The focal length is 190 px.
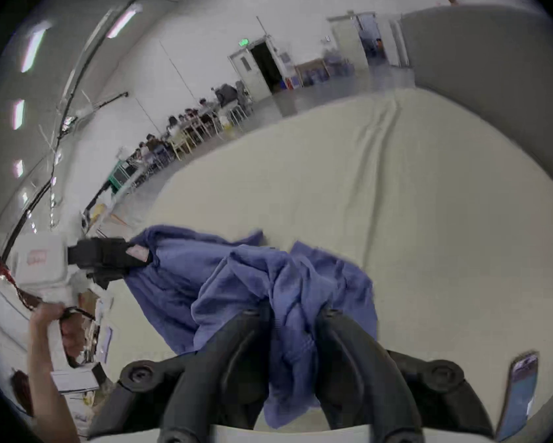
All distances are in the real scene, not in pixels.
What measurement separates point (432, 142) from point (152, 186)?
571.7cm

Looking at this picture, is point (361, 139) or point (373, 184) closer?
point (373, 184)

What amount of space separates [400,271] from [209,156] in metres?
1.334

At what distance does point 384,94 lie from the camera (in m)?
0.799

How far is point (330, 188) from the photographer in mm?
468

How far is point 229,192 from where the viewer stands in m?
0.710

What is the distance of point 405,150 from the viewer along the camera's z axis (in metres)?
0.435

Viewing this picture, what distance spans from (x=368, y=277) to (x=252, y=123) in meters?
4.269

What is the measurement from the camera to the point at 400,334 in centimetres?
20.4

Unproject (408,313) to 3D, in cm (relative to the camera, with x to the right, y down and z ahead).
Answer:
(20.1, 14.2, 21.6)

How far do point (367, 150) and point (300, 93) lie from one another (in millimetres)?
5194

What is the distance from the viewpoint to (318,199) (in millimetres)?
462

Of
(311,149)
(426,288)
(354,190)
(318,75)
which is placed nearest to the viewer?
(426,288)

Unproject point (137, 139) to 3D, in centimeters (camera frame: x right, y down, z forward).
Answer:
(-690.0, -399.9, 705.8)

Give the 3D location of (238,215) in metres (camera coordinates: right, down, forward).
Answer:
(-0.119, -0.018, 0.575)

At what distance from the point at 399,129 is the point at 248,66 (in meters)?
7.036

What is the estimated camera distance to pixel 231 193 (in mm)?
696

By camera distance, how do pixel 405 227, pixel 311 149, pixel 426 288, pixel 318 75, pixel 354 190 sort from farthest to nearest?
1. pixel 318 75
2. pixel 311 149
3. pixel 354 190
4. pixel 405 227
5. pixel 426 288

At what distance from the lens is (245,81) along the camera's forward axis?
5532mm

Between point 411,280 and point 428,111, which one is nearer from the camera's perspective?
point 411,280

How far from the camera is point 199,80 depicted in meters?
5.393

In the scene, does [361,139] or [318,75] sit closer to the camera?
[361,139]

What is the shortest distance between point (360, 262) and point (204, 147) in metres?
4.870
